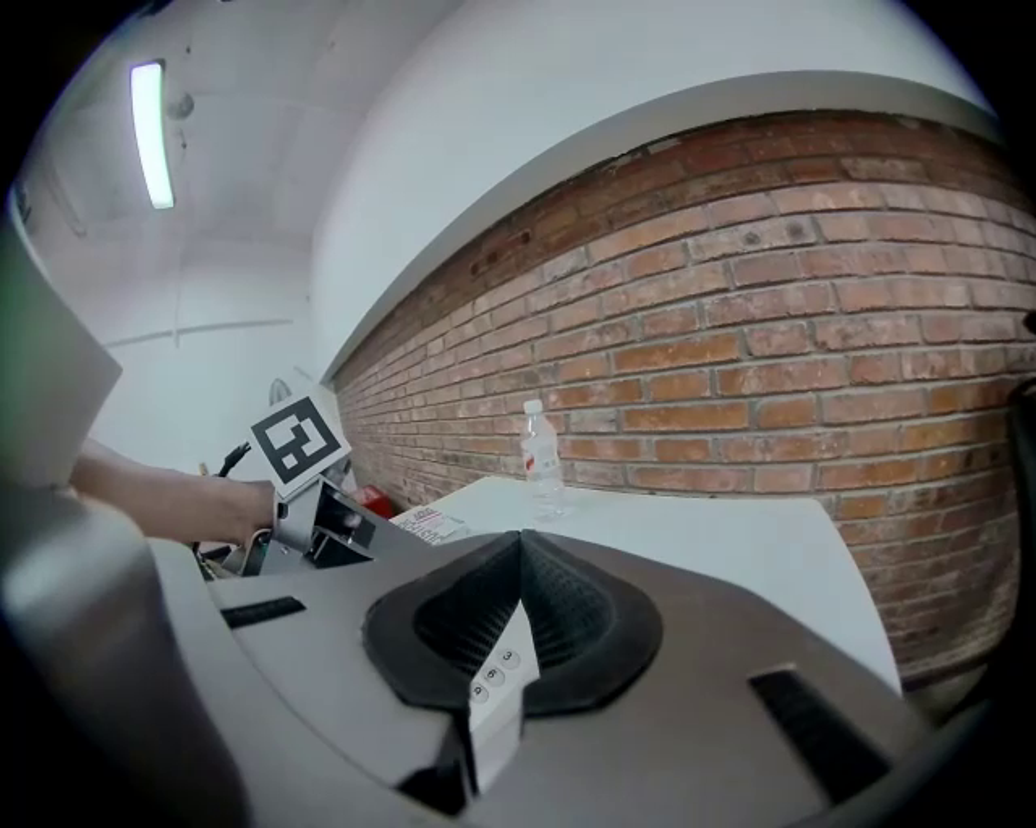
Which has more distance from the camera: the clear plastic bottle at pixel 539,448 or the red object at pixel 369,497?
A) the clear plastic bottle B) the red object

B

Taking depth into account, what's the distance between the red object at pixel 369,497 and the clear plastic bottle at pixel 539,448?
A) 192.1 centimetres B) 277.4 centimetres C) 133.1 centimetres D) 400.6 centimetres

C

